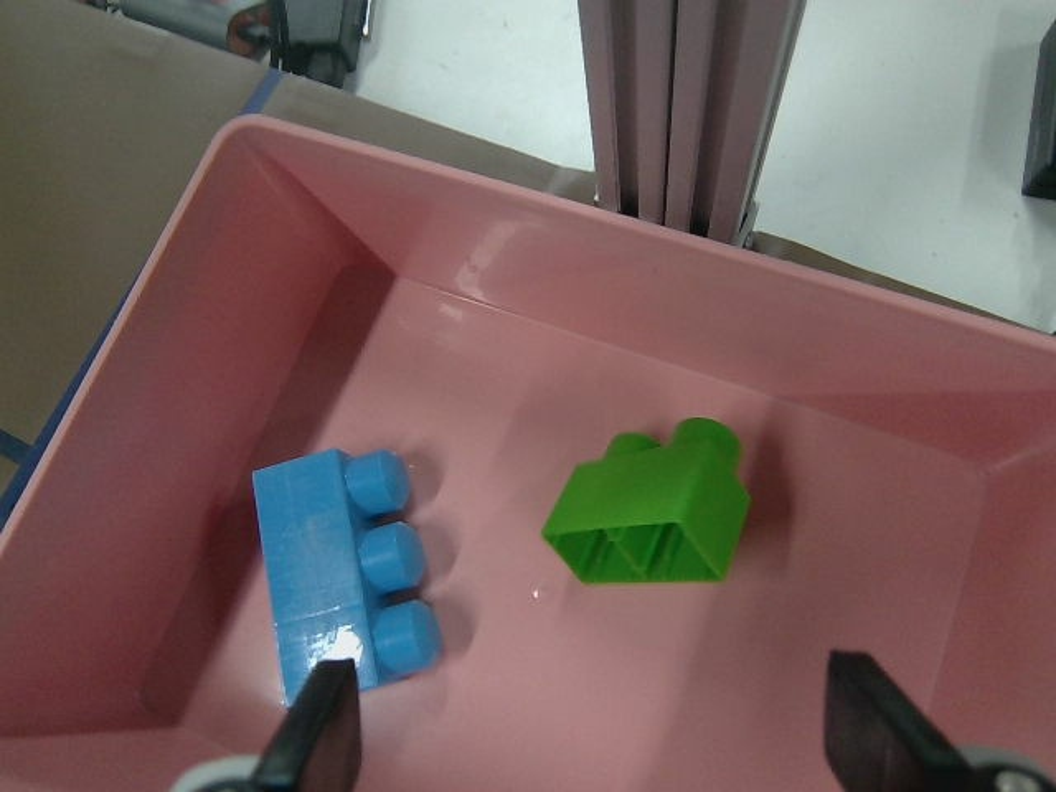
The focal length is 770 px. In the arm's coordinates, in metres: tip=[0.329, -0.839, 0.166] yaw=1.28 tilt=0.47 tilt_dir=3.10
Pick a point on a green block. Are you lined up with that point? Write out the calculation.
Green block: pixel (650, 512)
Going straight down, the gripper lands at: (615, 670)
Error right in the picture ≈ 0.018 m
Error up in the picture ≈ 0.051 m
Picture right, in the arm's axes = (cos(yaw), sin(yaw)) = (cos(1.28), sin(1.28)) = (0.287, 0.958)
Picture up, in the arm's axes = (-sin(yaw), cos(yaw)) = (-0.958, 0.287)
Move = error right × picture right + error up × picture up = 0.018 × (0.287, 0.958) + 0.051 × (-0.958, 0.287) = (-0.044, 0.032) m
Target = tip + move = (0.329, -0.839) + (-0.044, 0.032) = (0.285, -0.807) m
Distance to move = √((-0.044)² + 0.032²) = 0.054 m
Lined up (within 0.02 m)? 0.054 ≥ 0.02, so no
